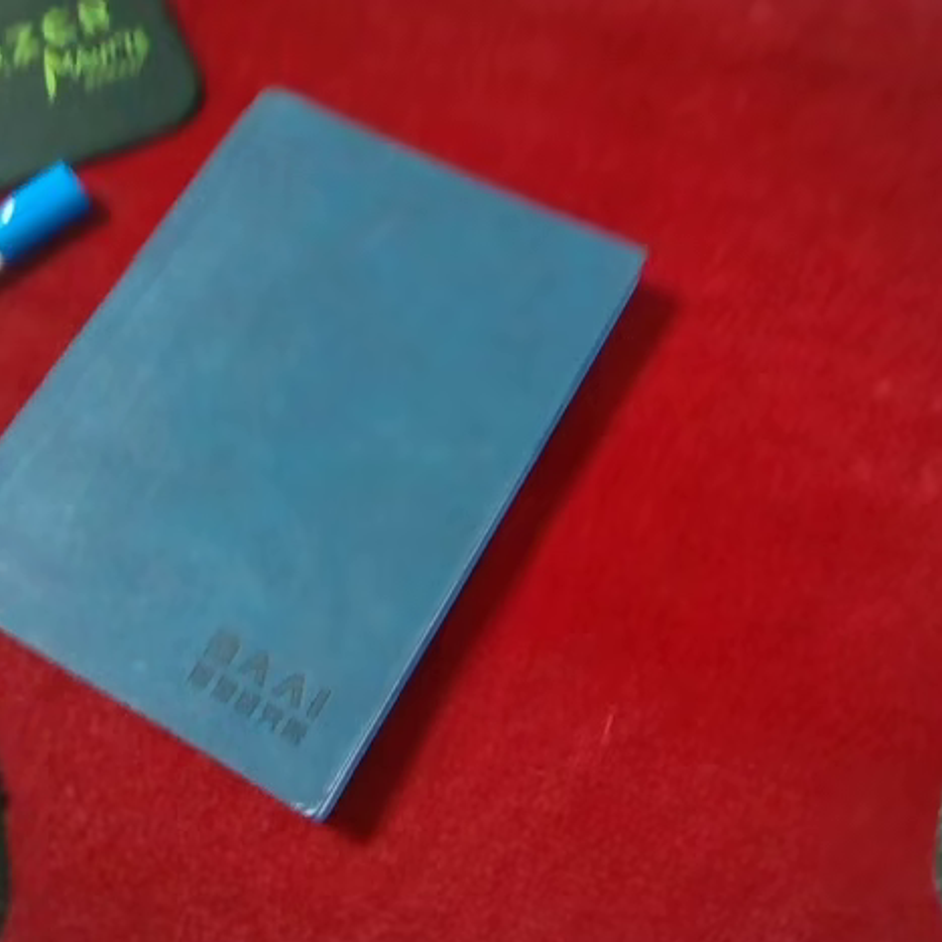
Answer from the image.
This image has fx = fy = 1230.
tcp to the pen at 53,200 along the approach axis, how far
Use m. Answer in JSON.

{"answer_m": 0.345}

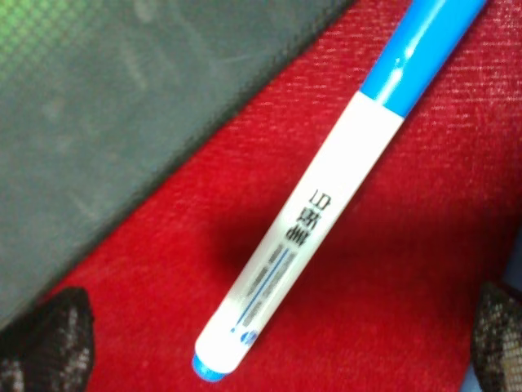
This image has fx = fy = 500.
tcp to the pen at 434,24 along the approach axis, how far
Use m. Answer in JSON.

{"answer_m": 0.033}

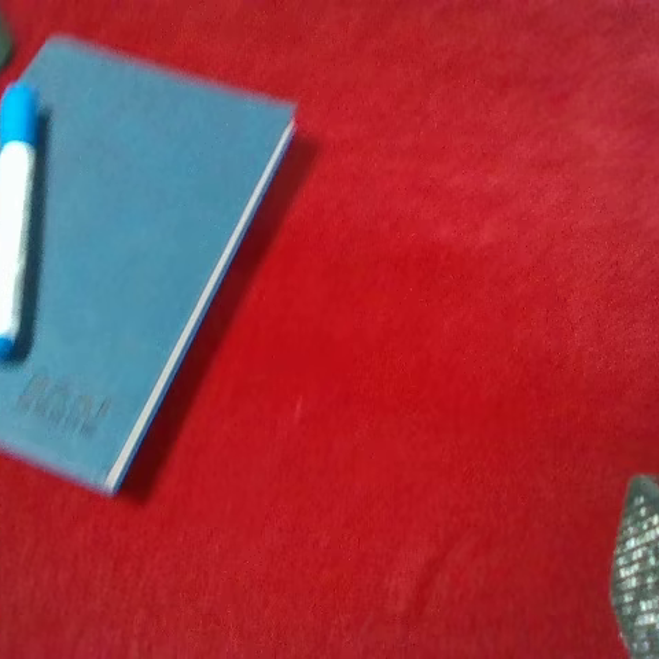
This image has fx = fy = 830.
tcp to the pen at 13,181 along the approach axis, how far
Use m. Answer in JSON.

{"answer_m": 0.319}

